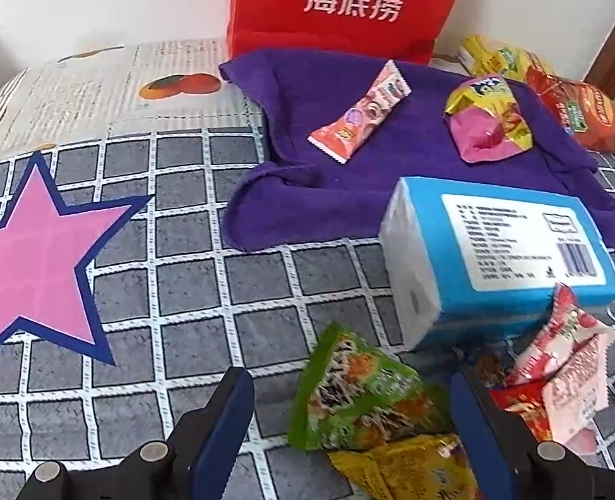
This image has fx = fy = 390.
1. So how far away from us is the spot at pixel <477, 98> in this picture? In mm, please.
I'd estimate 321 mm.
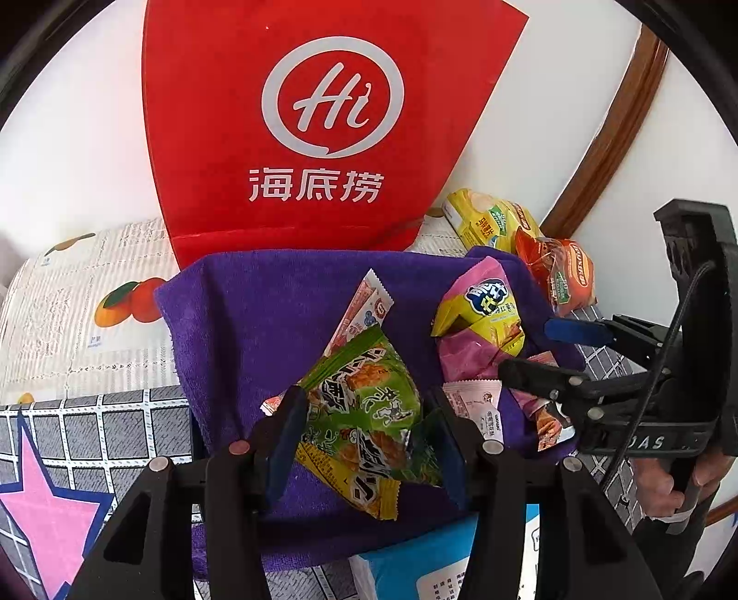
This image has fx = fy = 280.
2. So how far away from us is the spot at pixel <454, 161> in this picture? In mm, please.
I'd estimate 193 mm.
